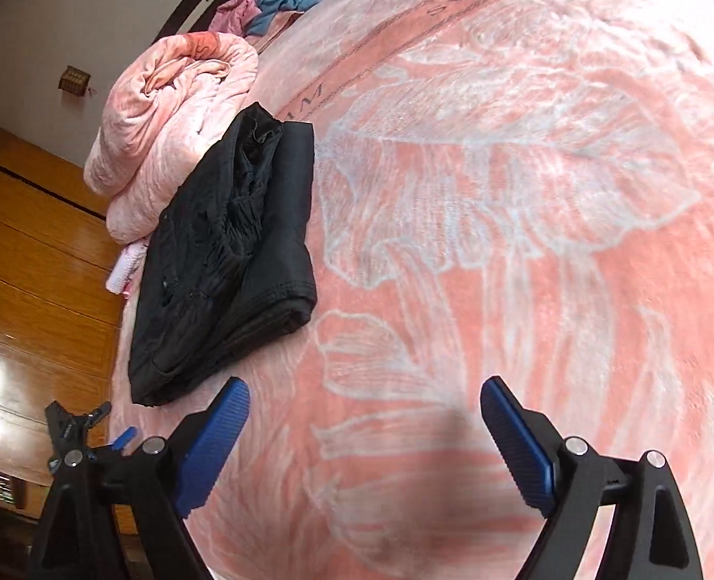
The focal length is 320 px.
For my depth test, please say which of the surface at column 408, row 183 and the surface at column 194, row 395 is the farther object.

The surface at column 194, row 395

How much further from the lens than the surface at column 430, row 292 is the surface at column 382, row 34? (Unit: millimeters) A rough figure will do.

170 millimeters

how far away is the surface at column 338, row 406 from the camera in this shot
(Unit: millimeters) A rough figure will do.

188 millimeters

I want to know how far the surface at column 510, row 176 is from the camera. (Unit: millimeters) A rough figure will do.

160 millimeters

